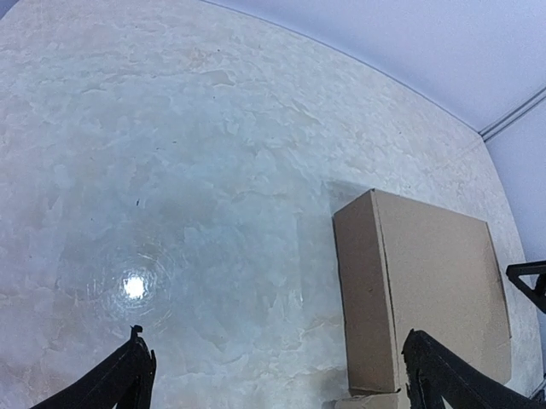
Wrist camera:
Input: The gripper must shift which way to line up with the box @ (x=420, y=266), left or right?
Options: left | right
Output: right
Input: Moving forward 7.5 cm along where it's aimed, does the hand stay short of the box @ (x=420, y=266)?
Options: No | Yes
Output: Yes
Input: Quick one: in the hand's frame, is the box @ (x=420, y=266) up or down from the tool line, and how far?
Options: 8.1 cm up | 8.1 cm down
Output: 8.1 cm down
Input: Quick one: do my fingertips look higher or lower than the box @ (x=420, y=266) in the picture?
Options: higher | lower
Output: lower
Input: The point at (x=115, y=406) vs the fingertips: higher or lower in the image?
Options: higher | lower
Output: lower
